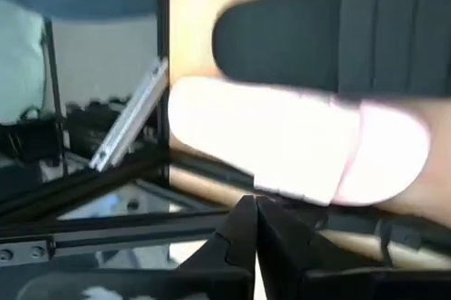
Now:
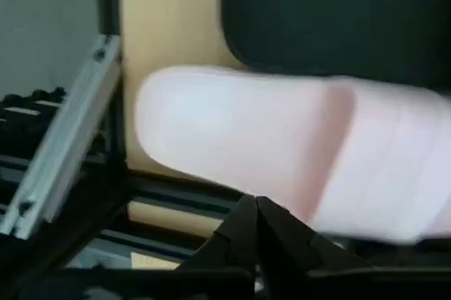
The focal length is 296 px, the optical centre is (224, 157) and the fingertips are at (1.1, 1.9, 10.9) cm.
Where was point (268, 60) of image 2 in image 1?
[240, 72]
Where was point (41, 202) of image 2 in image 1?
[110, 153]
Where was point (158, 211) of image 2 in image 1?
[186, 176]
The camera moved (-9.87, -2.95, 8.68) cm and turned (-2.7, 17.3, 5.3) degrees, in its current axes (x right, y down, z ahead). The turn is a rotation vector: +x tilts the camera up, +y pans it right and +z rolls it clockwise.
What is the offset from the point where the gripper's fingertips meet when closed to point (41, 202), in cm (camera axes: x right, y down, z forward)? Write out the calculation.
In image 1: (110, 153)
Lens distortion: small
With the camera's turn undone = (110, 153) rotated by (2.7, -17.3, -5.3) degrees = (-11, 154)
Shift in x = -11 - 41 = -52 px
Pixels from centre = -11 - 224 = -235 px
Depth = (focal length * move right - pixels from centre * move ahead) / shift = (296 * (-9.87) - (-235) * 8.68) / (-52) = (-2921.52 - (-2039.8)) / (-52) = -881.72 / (-52) = 17.0 cm
Right of the camera ≈ -10.7 cm
Down from the camera ≈ 2.6 cm
From the fingertips = (right, down, depth) - fingertips = (-10.7, 2.6, 17.0) - (1.1, 1.9, 10.9) = (-11.8, 0.7, 6.1) cm
Between the fingers? no
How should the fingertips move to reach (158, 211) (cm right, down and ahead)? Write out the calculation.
In image 1: (186, 176)
Lens distortion: small
With the camera's turn undone = (186, 176) rotated by (2.7, -17.3, -5.3) degrees = (90, 171)
Shift in x = 90 - 158 = -68 px
Pixels from centre = 90 - 224 = -134 px
Depth = (focal length * move right - pixels from centre * move ahead) / shift = (296 * (-9.87) - (-134) * 8.68) / (-68) = (-2921.52 - (-1163.12)) / (-68) = -1758.4 / (-68) = 25.9 cm
Right of the camera = (x - centre x) * depth / focal length = (158 - 224) * 25.9 / 296 = -5.8 cm
Down from the camera = (y - centre y) * depth / focal length = (211 - 157) * 25.9 / 296 = 4.7 cm
From the fingertips = (right, down, depth) - fingertips = (-5.8, 4.7, 25.9) - (1.1, 1.9, 10.9) = (-6.9, 2.8, 15.0) cm
Between the fingers? no
